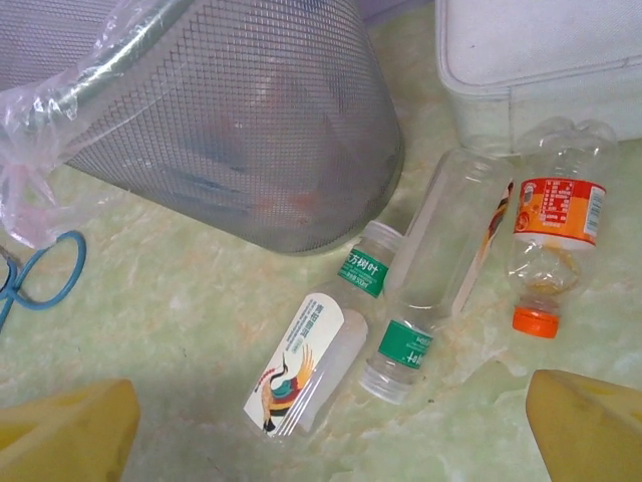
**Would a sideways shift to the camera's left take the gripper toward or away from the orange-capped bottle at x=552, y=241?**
Away from.

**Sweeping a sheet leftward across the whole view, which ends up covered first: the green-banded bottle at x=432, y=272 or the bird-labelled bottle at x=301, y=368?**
The green-banded bottle.

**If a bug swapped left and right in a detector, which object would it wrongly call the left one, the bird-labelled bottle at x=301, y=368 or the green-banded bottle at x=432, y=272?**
The green-banded bottle.

